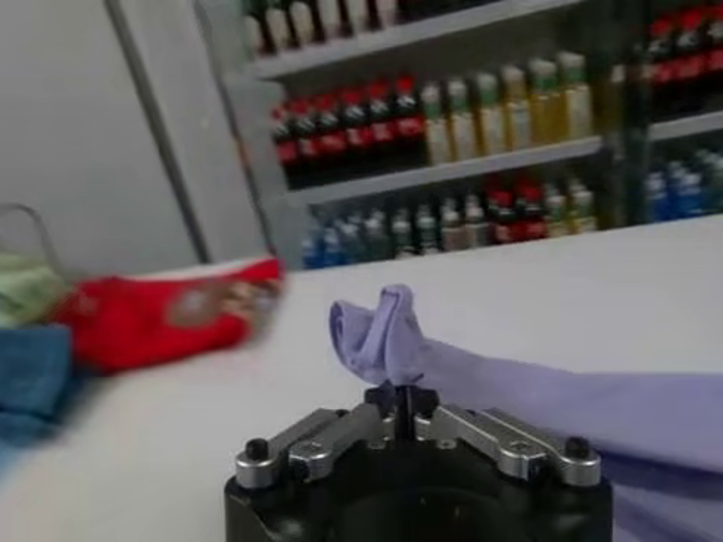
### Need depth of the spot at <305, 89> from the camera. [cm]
162.0 cm.

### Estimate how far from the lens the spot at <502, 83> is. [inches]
I'd say 49.9 in.

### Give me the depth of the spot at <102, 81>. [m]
Around 2.007 m.

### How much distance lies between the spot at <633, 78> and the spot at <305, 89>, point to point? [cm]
Straight line: 97.8 cm.

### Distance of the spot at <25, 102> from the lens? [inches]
Somewhere near 81.8 in.

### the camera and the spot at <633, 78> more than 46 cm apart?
yes

